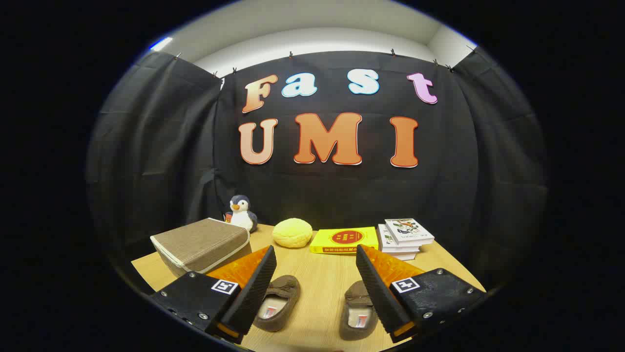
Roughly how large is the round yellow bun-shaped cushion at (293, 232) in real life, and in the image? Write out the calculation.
Real size ≈ 16.1 cm
Edge pixels: (272, 232), (312, 232)
Size in the image = 312 - 272 = 40 px
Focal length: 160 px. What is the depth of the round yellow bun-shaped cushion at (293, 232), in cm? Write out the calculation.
Distance = focal length · real size / size in the image = 160 · 16.1 / 40 = 64.4 cm
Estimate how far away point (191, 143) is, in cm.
84.2
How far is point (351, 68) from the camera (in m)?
0.705
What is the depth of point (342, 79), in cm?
73.2
